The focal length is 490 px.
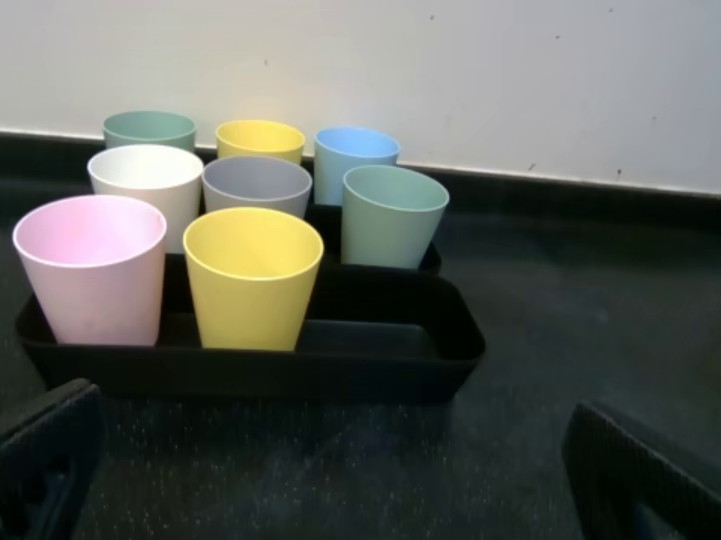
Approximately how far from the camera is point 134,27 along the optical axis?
389mm

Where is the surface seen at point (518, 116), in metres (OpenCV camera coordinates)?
(0.152, -0.149, 0.489)

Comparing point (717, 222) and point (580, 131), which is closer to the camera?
point (580, 131)

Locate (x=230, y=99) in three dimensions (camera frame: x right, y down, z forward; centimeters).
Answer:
(-11.9, -15.6, 43.4)

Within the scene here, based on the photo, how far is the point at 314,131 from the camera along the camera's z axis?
0.461 m

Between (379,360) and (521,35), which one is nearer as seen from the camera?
(379,360)

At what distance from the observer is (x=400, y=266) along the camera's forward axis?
35.6 cm

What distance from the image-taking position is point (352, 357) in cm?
26.1

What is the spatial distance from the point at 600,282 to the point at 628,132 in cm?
17.0

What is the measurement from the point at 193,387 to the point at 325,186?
0.206 metres

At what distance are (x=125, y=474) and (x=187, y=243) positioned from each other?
11.7 cm

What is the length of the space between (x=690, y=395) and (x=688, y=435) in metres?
0.042

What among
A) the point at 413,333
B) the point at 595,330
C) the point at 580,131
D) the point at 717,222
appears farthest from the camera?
the point at 717,222

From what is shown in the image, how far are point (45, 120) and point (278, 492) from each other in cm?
39.7

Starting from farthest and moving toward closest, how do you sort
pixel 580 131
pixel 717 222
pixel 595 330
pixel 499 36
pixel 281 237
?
pixel 717 222
pixel 580 131
pixel 499 36
pixel 595 330
pixel 281 237

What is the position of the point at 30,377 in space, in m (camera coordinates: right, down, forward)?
(-0.190, 0.062, 0.261)

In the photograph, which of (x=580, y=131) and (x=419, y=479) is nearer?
(x=419, y=479)

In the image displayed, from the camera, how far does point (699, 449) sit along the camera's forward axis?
313 mm

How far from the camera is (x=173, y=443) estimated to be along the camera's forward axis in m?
0.245

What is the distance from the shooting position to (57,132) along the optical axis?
1.401ft

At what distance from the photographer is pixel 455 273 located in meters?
0.428

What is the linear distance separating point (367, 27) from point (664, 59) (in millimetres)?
285

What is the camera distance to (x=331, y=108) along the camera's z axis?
45.3 cm
